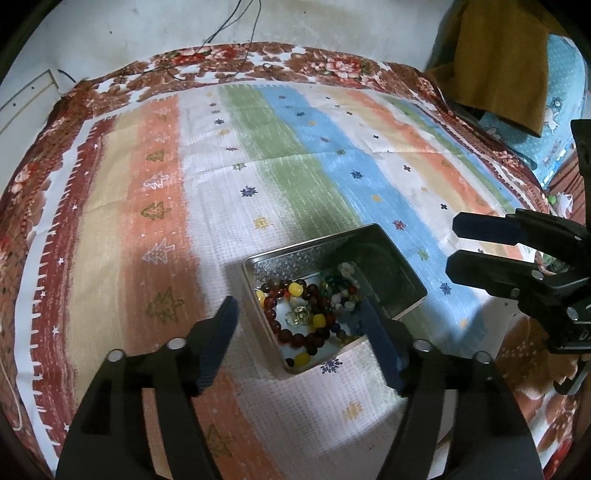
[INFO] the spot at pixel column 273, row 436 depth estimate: 14.6 cm
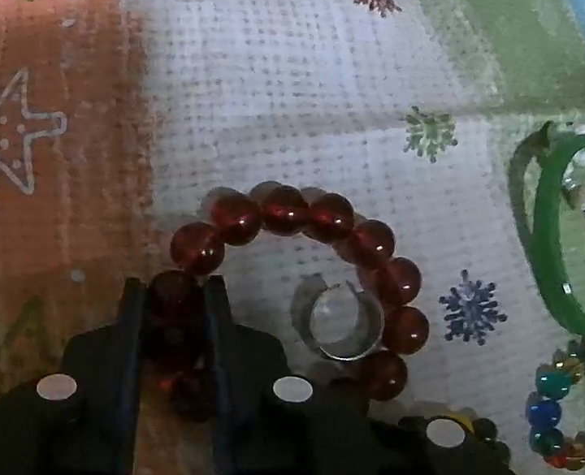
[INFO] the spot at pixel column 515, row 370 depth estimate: 14.6 cm
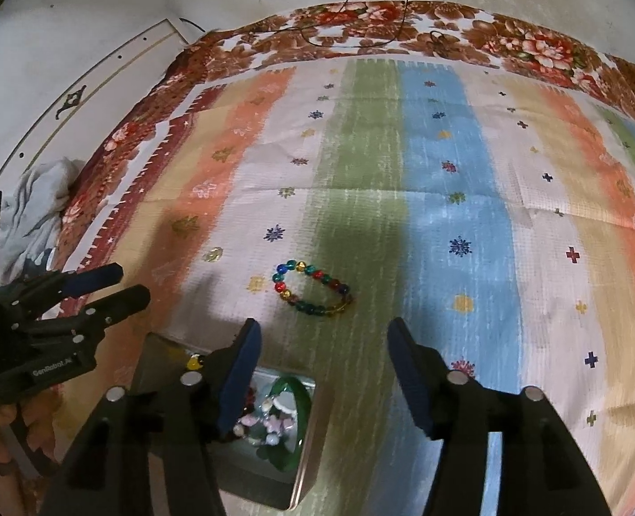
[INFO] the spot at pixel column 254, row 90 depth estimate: 49.9 cm
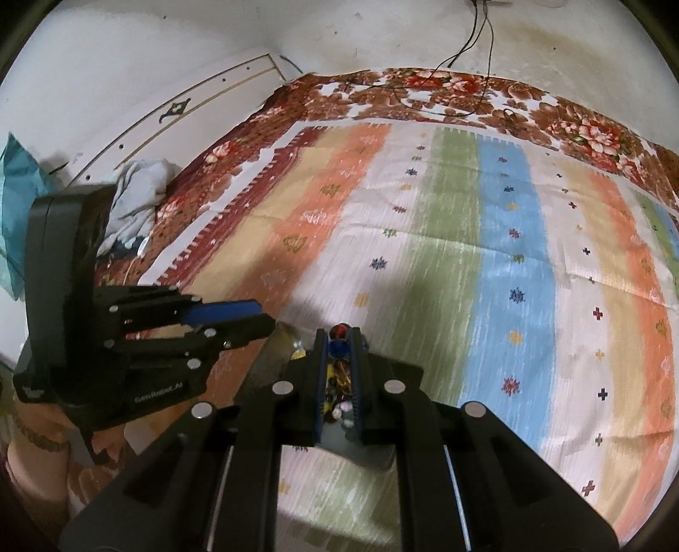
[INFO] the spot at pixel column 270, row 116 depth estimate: 78.8 cm
